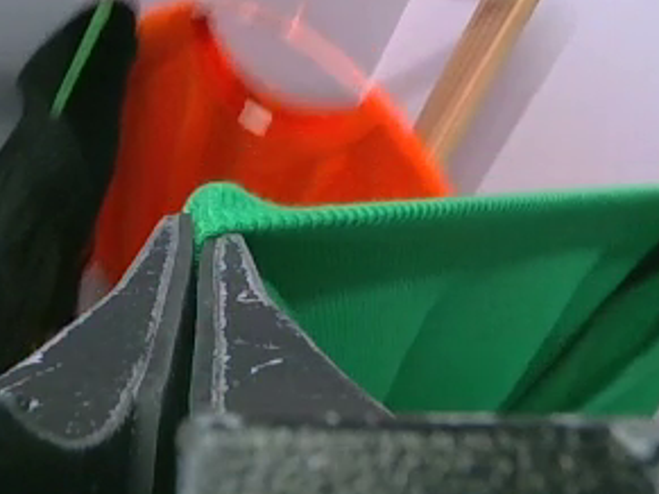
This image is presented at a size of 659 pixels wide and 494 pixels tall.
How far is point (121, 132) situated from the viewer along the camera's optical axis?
2.549ft

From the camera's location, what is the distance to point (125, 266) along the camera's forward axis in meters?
0.839

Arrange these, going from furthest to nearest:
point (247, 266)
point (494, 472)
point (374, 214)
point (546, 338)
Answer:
point (546, 338) > point (374, 214) > point (247, 266) > point (494, 472)

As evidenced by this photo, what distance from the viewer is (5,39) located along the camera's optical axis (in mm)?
687

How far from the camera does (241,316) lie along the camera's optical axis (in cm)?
10.2

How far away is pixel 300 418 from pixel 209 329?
0.210 ft

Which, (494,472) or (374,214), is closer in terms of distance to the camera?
(494,472)

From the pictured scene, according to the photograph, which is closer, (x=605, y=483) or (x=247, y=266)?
(x=605, y=483)

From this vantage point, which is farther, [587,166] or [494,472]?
[587,166]

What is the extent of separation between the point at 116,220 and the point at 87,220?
0.267 m

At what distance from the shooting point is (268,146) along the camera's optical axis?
69.9 centimetres

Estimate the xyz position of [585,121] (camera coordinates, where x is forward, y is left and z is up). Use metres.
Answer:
(0.823, -0.231, 0.116)

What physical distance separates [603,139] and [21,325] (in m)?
0.536

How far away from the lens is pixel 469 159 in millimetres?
929

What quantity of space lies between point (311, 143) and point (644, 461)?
642 millimetres

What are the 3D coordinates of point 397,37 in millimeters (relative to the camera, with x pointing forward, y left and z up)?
(940, -72, 225)

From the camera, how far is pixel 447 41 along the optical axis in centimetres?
89.0

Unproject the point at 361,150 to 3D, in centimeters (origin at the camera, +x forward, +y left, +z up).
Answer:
(63.9, -2.2, 7.0)

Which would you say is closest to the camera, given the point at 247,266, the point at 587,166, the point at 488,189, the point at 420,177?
the point at 247,266

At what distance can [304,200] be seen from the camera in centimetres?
68.7

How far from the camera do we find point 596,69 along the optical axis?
808mm

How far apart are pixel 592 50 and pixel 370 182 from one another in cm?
29.9

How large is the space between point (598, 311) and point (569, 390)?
34 millimetres
